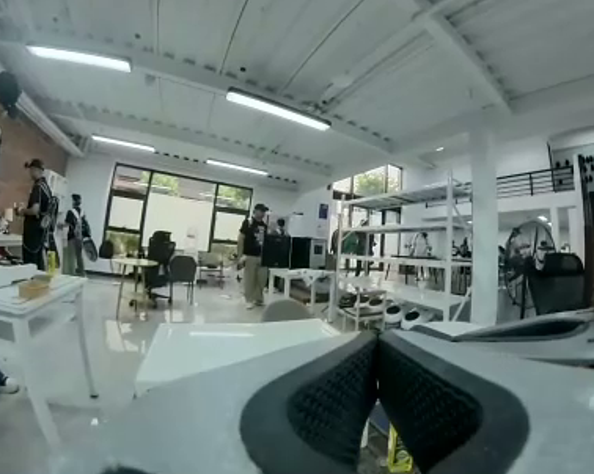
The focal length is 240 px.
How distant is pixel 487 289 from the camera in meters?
1.964

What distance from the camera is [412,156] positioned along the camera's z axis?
329.1 centimetres

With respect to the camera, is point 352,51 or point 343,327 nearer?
point 352,51

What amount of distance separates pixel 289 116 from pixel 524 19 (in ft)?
8.054

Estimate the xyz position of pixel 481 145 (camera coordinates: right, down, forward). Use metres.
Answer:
(2.094, -1.081, 2.059)

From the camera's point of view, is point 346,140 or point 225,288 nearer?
point 346,140

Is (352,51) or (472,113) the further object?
(472,113)

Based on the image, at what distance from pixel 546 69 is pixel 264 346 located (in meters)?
3.002

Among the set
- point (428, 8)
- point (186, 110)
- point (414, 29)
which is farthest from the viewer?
point (186, 110)

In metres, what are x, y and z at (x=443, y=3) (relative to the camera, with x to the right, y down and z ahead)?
(0.805, -1.504, 0.885)

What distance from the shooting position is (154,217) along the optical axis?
4819 millimetres

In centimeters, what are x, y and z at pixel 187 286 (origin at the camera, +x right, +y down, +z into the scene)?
(-209.7, 94.1, 463.8)

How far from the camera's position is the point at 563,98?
3.675 ft

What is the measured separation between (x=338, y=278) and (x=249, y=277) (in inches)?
58.78

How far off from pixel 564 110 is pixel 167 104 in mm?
5108

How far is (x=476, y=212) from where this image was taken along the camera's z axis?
6.969 ft

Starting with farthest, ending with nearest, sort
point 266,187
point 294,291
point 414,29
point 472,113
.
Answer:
point 266,187
point 294,291
point 472,113
point 414,29

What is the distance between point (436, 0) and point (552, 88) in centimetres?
166.9

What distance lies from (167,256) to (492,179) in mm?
4686

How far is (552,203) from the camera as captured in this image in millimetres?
3722

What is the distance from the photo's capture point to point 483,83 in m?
1.458

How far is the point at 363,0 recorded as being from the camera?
124.4cm

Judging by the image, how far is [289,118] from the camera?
2567 mm
